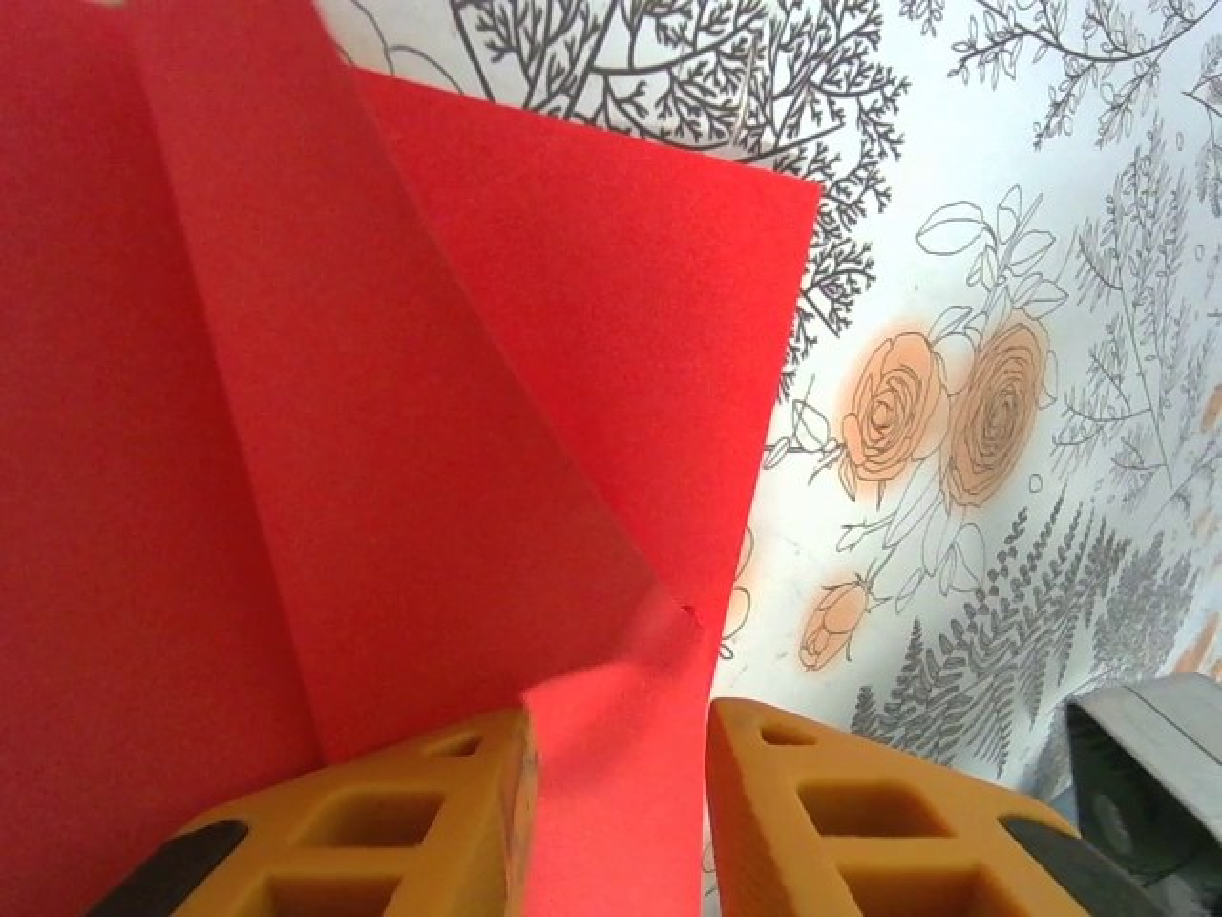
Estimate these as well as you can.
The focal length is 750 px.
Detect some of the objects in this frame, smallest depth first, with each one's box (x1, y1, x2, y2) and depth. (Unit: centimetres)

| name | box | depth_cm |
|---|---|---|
| red paper sheet | [0, 0, 319, 917] | 6.2 |
| red paper sheet | [361, 73, 819, 632] | 8.3 |
| gray plastic object | [1065, 674, 1222, 915] | 11.8 |

